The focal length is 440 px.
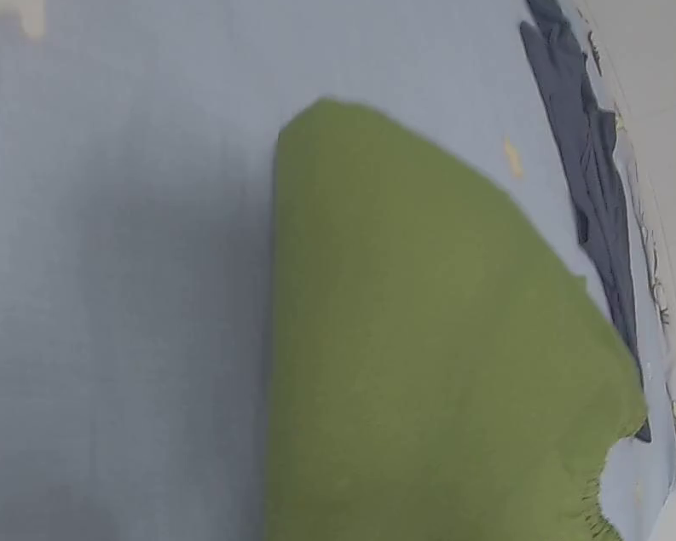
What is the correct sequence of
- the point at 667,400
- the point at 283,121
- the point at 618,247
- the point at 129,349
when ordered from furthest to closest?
the point at 667,400 → the point at 618,247 → the point at 283,121 → the point at 129,349

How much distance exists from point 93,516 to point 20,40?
12.4 centimetres

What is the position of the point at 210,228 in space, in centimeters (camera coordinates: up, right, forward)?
(1.3, -3.7, 12.7)

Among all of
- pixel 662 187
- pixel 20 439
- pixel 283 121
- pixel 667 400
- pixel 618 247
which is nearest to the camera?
pixel 20 439

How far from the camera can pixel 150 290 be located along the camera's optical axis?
109 millimetres

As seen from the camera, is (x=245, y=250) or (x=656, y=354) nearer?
(x=245, y=250)

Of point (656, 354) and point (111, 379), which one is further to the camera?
point (656, 354)

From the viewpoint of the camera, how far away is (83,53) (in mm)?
111

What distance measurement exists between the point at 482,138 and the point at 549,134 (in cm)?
20.5

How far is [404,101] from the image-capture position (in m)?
0.227

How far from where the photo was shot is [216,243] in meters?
0.127

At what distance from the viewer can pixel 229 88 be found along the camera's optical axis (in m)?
0.146

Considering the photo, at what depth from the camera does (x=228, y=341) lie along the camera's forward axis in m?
0.121

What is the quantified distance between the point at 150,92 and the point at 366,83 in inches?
4.42

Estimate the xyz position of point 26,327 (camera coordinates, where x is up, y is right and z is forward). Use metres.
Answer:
(-0.010, -0.069, 0.085)

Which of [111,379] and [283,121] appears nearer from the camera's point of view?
[111,379]

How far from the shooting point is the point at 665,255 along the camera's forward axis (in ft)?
2.615

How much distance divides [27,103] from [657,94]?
1.152 meters

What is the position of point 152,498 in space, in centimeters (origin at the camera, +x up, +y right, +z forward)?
(-5.4, -4.6, 9.2)

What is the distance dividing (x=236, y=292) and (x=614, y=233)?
572mm

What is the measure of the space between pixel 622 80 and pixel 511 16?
658 mm

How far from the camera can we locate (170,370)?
4.18 inches

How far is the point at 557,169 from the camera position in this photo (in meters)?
0.427
